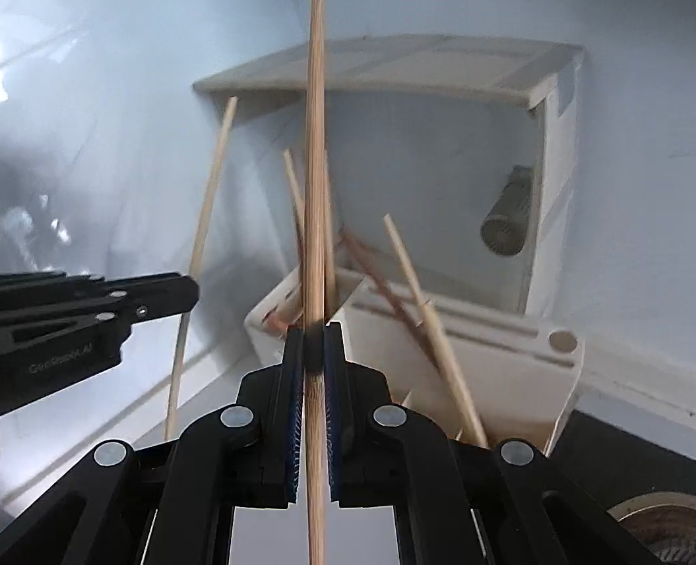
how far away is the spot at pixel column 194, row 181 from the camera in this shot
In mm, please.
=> Approximately 331 millimetres.
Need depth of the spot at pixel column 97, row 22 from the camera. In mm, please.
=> Estimated at 210 millimetres.
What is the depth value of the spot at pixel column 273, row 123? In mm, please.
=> The camera is 372 millimetres from the spot at pixel column 273, row 123.
